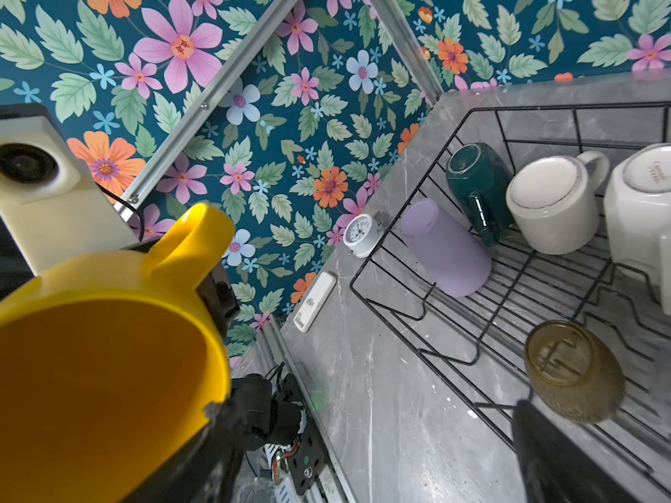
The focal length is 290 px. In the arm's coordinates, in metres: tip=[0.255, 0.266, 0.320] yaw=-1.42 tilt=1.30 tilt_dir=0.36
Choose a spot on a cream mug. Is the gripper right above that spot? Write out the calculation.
Cream mug: at (554, 201)
Spot straight below the gripper: (573, 493)
Offset right in the image ≈ 0.098 m (as if seen from straight overhead; perspective puts the point's pixel left of the landing spot)
Offset up in the image ≈ 0.214 m
Image right, in the arm's axes = (cos(yaw), sin(yaw)) = (cos(-1.42), sin(-1.42)) = (0.150, -0.989)
Image up, in the arm's axes = (-sin(yaw), cos(yaw)) = (0.989, 0.150)
Move = offset right * image right + offset up * image up = 0.098 * (0.150, -0.989) + 0.214 * (0.989, 0.150) = (0.226, -0.065) m
Goal = tip + move = (0.255, 0.266) + (0.226, -0.065) = (0.481, 0.201) m
Distance to move = sqrt(0.226^2 + (-0.065)^2) = 0.235 m
Lined up (within 0.02 m)? 0.235 >= 0.02, so no
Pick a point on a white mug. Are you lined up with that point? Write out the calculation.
White mug: at (663, 201)
Spot straight below the gripper: (573, 493)
Offset right in the image ≈ 0.154 m
Offset up in the image ≈ 0.144 m
Image right, in the arm's axes = (cos(yaw), sin(yaw)) = (cos(-1.42), sin(-1.42)) = (0.150, -0.989)
Image up, in the arm's axes = (-sin(yaw), cos(yaw)) = (0.989, 0.150)
Move = offset right * image right + offset up * image up = 0.154 * (0.150, -0.989) + 0.144 * (0.989, 0.150) = (0.166, -0.131) m
Goal = tip + move = (0.255, 0.266) + (0.166, -0.131) = (0.421, 0.135) m
Distance to move = sqrt(0.166^2 + (-0.131)^2) = 0.211 m
Lined up (within 0.02 m)? 0.211 >= 0.02, so no
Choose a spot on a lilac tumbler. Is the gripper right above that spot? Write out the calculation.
Lilac tumbler: at (446, 250)
Spot straight below the gripper: (573, 493)
Offset right in the image ≈ -0.024 m
Offset up in the image ≈ 0.216 m
Image right, in the arm's axes = (cos(yaw), sin(yaw)) = (cos(-1.42), sin(-1.42)) = (0.150, -0.989)
Image up, in the arm's axes = (-sin(yaw), cos(yaw)) = (0.989, 0.150)
Move = offset right * image right + offset up * image up = -0.024 * (0.150, -0.989) + 0.216 * (0.989, 0.150) = (0.210, 0.056) m
Goal = tip + move = (0.255, 0.266) + (0.210, 0.056) = (0.465, 0.322) m
Distance to move = sqrt(0.210^2 + 0.056^2) = 0.217 m
Lined up (within 0.02 m)? 0.217 >= 0.02, so no
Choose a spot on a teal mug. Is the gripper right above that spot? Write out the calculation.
Teal mug: at (477, 187)
Spot straight below the gripper: (573, 493)
Offset right in the image ≈ 0.036 m (as if seen from straight overhead; perspective puts the point's pixel left of the landing spot)
Offset up in the image ≈ 0.283 m
Image right, in the arm's axes = (cos(yaw), sin(yaw)) = (cos(-1.42), sin(-1.42)) = (0.150, -0.989)
Image up, in the arm's axes = (-sin(yaw), cos(yaw)) = (0.989, 0.150)
Move = offset right * image right + offset up * image up = 0.036 * (0.150, -0.989) + 0.283 * (0.989, 0.150) = (0.285, 0.007) m
Goal = tip + move = (0.255, 0.266) + (0.285, 0.007) = (0.540, 0.273) m
Distance to move = sqrt(0.285^2 + 0.007^2) = 0.285 m
Lined up (within 0.02 m)? 0.285 >= 0.02, so no
